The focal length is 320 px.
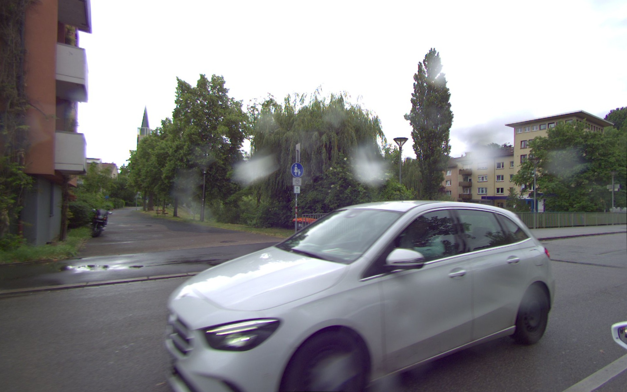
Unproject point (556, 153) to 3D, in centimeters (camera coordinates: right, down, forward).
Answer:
(3484, -624, 4645)

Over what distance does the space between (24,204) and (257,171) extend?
11.6m

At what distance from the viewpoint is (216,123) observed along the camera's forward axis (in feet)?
97.9

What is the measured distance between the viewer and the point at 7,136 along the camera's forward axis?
9.31 m

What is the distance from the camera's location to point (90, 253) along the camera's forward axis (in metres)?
9.32

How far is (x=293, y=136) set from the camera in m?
16.6

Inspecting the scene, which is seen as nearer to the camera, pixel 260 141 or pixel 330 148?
pixel 330 148

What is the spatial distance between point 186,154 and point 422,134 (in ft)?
182

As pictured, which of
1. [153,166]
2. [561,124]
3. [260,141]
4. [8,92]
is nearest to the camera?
[8,92]

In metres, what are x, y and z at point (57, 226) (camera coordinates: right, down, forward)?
(-12.48, 1.31, 15.55)

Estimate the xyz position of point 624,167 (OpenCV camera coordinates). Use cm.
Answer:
(4171, -406, 4343)

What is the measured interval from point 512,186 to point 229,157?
59963mm

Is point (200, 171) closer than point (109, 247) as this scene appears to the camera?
No

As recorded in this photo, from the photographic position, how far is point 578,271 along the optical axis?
23.8ft

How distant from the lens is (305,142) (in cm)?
1647

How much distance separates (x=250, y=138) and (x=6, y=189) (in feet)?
45.6

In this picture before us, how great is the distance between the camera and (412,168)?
6669cm

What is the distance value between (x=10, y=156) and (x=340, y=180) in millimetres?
11666

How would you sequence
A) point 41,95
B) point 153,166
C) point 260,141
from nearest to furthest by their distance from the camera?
point 41,95 → point 260,141 → point 153,166

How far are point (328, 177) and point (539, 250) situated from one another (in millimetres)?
12504

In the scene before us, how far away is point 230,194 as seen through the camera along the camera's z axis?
27162 millimetres

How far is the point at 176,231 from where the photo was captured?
1632cm

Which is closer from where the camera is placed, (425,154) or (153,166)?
(153,166)
